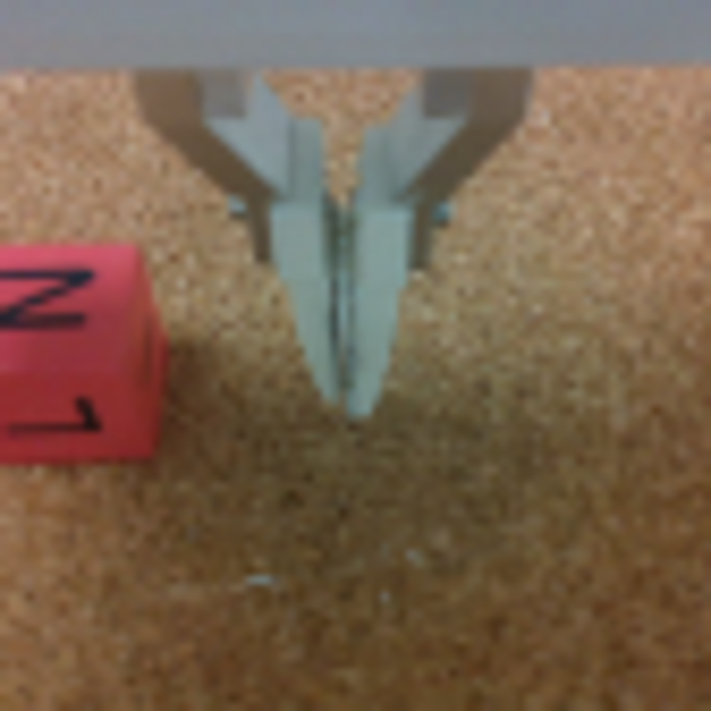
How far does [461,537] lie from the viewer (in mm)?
185

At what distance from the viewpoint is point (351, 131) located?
26.7 centimetres

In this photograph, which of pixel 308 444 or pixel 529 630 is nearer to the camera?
pixel 529 630

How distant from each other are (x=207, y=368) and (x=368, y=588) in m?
0.067

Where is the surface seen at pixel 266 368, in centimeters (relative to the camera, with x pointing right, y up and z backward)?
(-2.3, -0.3, -21.1)

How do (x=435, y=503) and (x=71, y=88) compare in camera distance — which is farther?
(x=71, y=88)

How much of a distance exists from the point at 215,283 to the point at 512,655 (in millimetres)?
116

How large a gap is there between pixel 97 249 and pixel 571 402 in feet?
0.362

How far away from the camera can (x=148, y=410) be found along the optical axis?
18.7cm

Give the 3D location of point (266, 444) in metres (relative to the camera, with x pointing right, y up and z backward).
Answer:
(-0.022, -0.020, -0.198)

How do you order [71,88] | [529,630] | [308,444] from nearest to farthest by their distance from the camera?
[529,630], [308,444], [71,88]

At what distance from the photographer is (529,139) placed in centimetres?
26.5

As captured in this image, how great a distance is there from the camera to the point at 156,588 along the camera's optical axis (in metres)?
0.177

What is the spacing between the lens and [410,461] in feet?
0.642

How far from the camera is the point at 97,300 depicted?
17.7cm

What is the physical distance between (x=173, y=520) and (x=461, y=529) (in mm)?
60

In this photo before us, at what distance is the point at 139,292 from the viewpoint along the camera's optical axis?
184mm

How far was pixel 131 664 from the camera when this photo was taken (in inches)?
6.61

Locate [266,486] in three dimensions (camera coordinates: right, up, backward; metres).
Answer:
(-0.021, -0.028, -0.191)

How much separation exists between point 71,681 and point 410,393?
92mm

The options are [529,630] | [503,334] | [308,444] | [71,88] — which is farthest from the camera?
[71,88]

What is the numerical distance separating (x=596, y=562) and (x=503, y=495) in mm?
23

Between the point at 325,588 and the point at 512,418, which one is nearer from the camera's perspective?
the point at 325,588
